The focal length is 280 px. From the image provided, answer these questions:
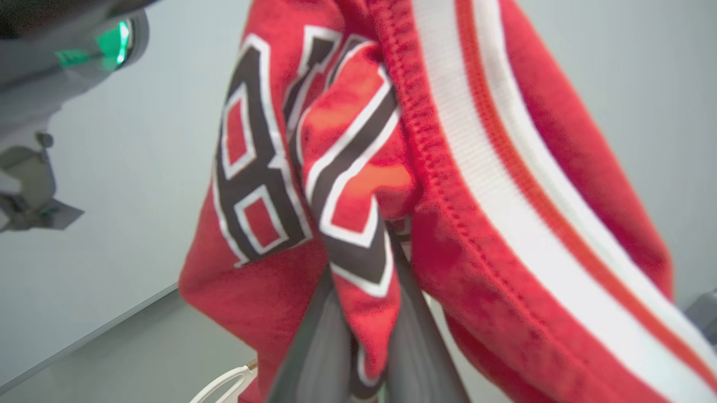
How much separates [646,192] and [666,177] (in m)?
0.038

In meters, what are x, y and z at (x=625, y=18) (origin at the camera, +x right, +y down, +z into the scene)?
(0.427, -0.326, 0.411)

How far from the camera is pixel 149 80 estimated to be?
452 mm

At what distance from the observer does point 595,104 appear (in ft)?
1.590

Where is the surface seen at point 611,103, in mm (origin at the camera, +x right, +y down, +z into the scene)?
(447, -209, 471)

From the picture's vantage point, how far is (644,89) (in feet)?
1.432

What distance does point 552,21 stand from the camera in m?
0.466

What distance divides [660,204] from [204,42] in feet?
2.854

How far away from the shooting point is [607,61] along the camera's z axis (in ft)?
1.471

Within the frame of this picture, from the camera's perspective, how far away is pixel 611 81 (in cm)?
45.7

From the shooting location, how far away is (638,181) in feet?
1.606

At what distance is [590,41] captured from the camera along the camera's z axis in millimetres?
450

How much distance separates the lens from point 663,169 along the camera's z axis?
0.463 metres

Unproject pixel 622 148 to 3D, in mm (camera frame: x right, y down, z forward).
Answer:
(481, -134, 487)
